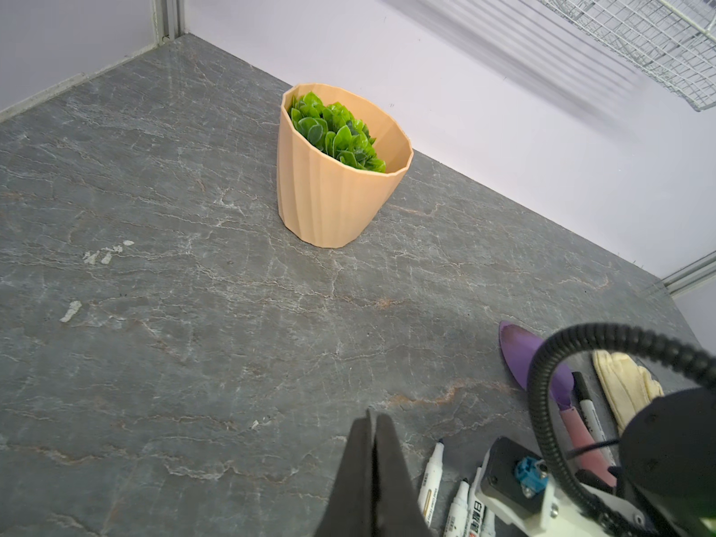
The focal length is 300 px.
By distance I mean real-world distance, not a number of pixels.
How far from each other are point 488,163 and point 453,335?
0.388 meters

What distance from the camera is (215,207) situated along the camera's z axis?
0.337m

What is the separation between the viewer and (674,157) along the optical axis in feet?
1.787

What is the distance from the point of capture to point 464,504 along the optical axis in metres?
0.249

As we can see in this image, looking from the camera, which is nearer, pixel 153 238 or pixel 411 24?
pixel 153 238

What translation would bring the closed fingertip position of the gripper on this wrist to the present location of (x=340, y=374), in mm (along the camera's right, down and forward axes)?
(-17, 43, 189)

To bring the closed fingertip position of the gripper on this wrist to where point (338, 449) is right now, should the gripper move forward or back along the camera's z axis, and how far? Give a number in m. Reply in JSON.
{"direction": "forward", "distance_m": 0.154}

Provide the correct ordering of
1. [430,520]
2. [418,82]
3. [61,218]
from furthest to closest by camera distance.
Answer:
[418,82] > [61,218] > [430,520]

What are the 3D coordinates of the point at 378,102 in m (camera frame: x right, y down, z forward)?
(0.039, -0.291, 0.562)

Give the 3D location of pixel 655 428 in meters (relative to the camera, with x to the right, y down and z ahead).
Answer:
(0.146, 0.073, 0.146)

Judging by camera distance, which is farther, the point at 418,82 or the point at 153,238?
the point at 418,82

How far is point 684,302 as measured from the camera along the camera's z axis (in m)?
0.684

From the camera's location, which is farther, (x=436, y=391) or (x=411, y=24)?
(x=411, y=24)

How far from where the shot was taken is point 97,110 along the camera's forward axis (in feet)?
1.156

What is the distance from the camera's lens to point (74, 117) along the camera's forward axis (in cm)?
33.6

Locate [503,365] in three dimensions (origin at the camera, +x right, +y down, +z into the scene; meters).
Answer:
(0.177, 0.110, 0.364)

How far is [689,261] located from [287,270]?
0.920 meters

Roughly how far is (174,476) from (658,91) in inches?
31.35

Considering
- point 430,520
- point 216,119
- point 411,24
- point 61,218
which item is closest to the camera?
point 430,520

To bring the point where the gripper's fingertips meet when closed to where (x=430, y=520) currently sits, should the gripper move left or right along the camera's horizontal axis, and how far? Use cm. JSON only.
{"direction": "right", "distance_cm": 5.5}

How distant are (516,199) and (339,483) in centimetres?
68.4

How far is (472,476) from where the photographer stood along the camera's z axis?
0.907ft

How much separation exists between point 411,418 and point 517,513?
0.110m

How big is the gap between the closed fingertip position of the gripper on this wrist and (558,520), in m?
0.175

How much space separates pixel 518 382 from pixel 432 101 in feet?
1.502

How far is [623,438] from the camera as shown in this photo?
0.154 m

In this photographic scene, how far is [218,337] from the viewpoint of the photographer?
26.4 cm
